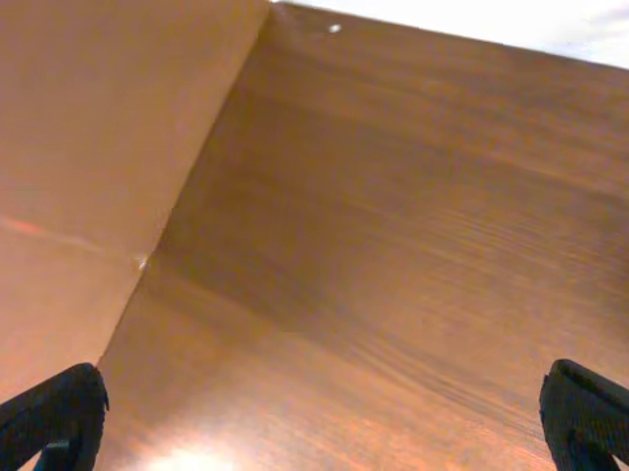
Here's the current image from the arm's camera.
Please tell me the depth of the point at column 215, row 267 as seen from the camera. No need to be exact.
22 inches
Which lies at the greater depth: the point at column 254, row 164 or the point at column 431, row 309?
the point at column 254, row 164
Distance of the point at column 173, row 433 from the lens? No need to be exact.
21 inches
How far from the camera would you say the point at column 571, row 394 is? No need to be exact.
3 inches
